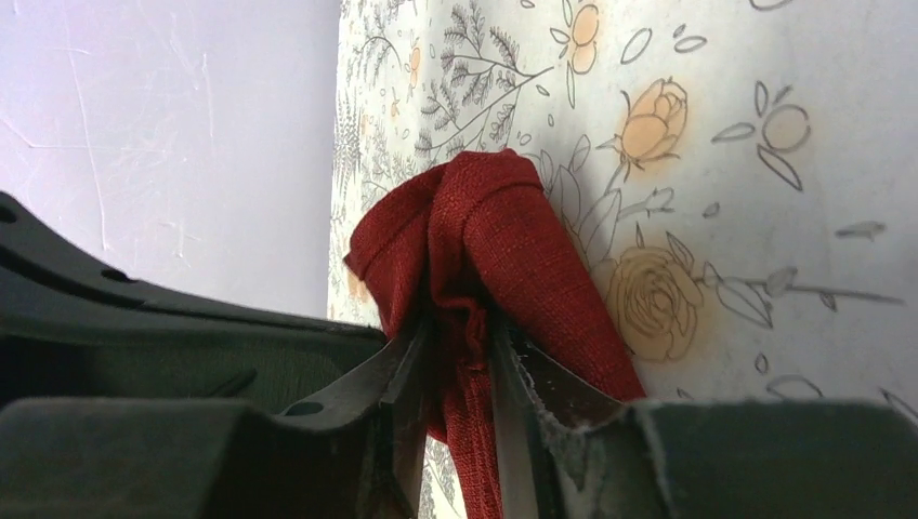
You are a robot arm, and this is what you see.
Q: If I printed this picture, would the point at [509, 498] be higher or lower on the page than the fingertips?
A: lower
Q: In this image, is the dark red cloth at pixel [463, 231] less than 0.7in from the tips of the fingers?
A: no
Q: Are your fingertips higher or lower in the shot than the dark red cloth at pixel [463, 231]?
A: lower
